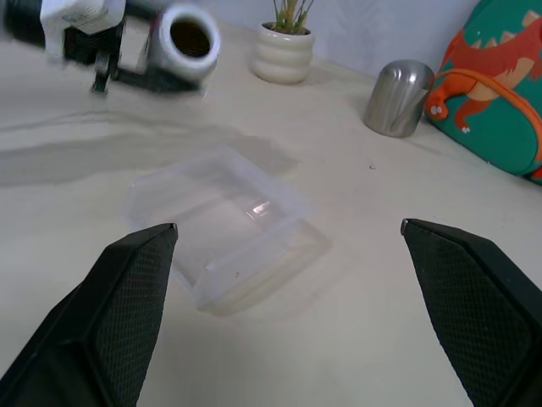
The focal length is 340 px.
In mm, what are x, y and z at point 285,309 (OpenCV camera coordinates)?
(15, 80, 249)

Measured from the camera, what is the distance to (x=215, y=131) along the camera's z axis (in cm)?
42.8

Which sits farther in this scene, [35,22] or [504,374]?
[35,22]

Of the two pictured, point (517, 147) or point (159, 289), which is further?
point (517, 147)

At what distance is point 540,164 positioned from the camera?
43.7cm

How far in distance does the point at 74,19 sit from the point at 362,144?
36.3 cm

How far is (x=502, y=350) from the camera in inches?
2.43

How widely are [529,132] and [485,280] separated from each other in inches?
19.05

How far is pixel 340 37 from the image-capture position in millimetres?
722

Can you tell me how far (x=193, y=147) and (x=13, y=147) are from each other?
7.23 inches

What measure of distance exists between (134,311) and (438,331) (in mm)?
72

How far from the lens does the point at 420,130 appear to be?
0.531 metres

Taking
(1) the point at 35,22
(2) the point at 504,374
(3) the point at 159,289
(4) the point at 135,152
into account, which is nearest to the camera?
(2) the point at 504,374

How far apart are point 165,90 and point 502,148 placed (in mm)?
453

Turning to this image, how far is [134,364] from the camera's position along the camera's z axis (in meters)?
0.070

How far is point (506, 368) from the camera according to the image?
0.061 meters

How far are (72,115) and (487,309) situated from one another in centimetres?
45.9

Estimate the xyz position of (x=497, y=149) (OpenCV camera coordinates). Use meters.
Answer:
(0.326, -0.074, 0.466)

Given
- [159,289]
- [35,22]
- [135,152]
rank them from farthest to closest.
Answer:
[135,152] → [35,22] → [159,289]

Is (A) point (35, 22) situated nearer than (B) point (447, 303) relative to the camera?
No

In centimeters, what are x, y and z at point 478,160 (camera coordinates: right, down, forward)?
(31.0, -6.0, 48.3)

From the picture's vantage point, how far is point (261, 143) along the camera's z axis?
423 millimetres

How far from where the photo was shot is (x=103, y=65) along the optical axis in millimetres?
263
